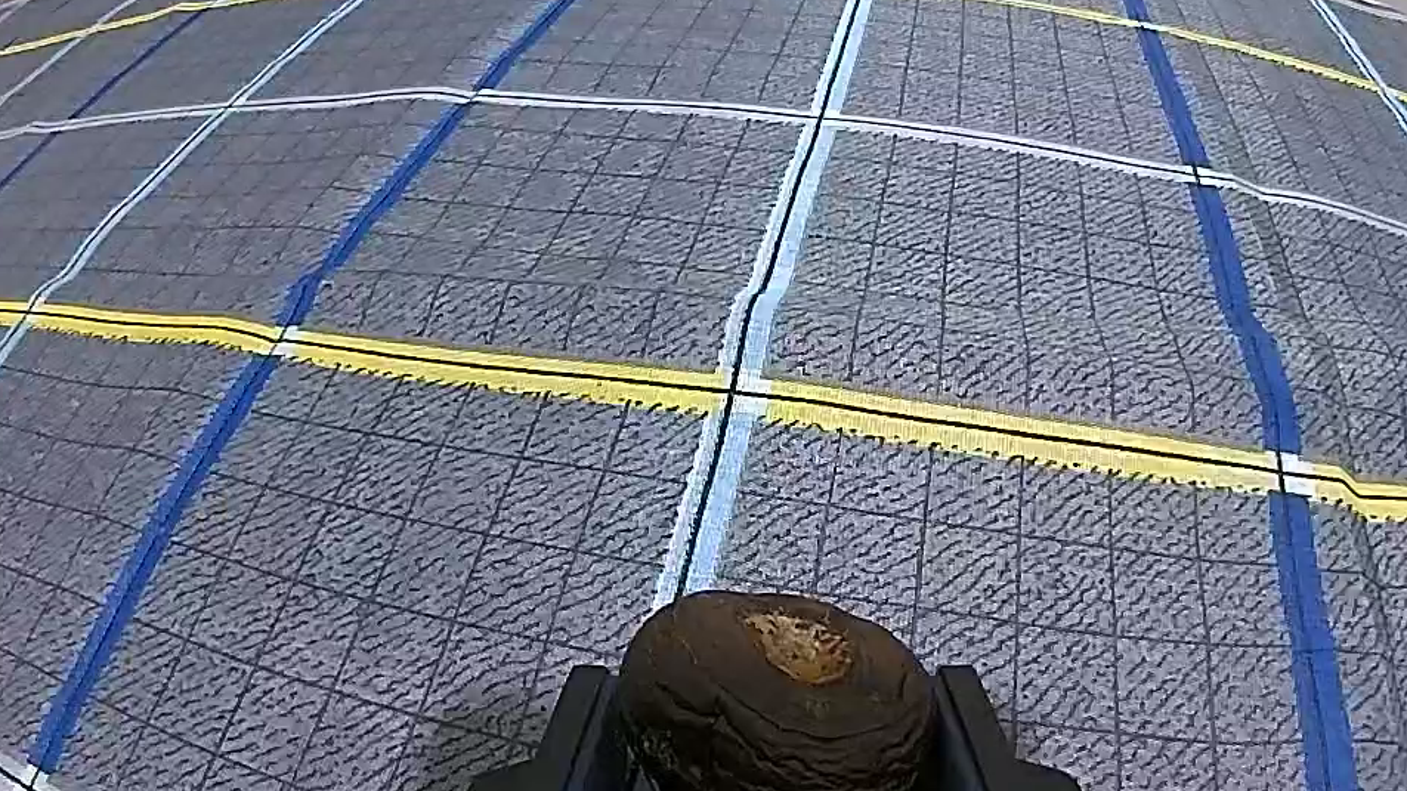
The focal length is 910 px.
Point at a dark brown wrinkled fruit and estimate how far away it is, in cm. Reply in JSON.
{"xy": [775, 714], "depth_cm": 9.8}
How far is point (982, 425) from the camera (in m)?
0.16
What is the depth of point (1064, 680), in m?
0.13
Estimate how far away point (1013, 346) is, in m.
0.17
